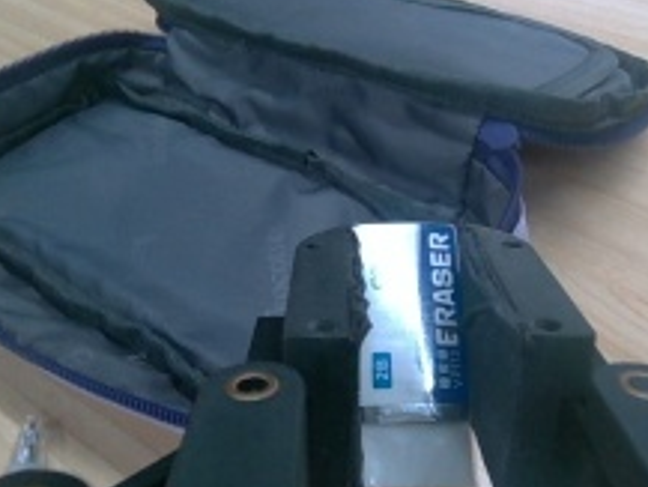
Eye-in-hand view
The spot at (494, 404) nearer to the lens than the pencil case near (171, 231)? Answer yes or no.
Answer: Yes
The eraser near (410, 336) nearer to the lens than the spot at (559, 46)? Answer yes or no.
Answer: Yes
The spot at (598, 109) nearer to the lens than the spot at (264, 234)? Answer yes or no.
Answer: Yes
